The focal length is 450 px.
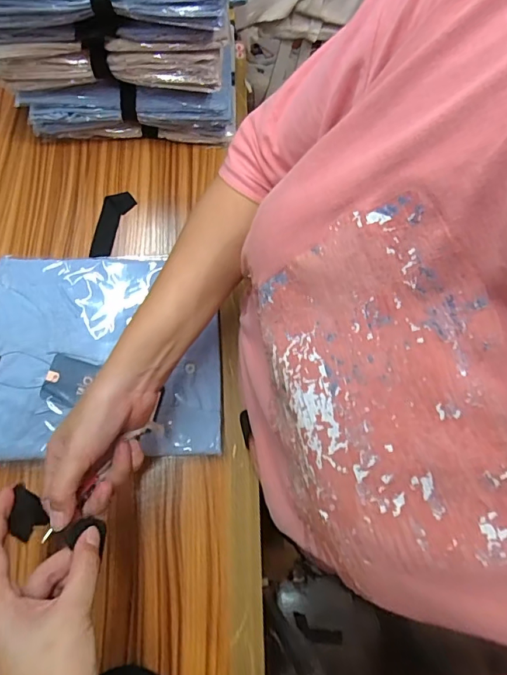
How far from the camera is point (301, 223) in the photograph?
0.25m

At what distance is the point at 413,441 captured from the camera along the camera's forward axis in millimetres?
215

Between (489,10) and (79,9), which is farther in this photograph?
(79,9)

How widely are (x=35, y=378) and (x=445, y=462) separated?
396 mm

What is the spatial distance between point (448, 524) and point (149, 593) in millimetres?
364

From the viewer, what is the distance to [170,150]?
0.57m

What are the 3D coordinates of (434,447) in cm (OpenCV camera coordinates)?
(7.2, 4.0, 20.8)

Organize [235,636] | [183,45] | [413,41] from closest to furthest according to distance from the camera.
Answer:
[413,41] < [183,45] < [235,636]

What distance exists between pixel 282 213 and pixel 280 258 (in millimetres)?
27

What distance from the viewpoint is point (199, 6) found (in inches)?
13.75

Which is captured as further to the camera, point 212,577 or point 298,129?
point 212,577

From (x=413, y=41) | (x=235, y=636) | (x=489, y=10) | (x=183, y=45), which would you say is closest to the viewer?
(x=489, y=10)

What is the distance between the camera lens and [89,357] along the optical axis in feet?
1.54

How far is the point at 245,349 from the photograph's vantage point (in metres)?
0.42

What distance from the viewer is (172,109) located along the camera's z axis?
0.50 metres

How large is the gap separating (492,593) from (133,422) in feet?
0.83

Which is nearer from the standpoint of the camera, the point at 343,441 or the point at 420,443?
the point at 420,443

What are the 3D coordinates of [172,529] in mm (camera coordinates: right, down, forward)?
(-86, 179, 495)

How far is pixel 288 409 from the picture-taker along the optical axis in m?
0.28

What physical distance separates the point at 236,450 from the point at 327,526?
26.7 centimetres

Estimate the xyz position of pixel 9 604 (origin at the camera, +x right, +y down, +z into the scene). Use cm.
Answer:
(-15.0, 15.3, 30.0)

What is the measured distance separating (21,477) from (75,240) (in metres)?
0.26

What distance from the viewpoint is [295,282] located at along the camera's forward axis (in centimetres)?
26.2
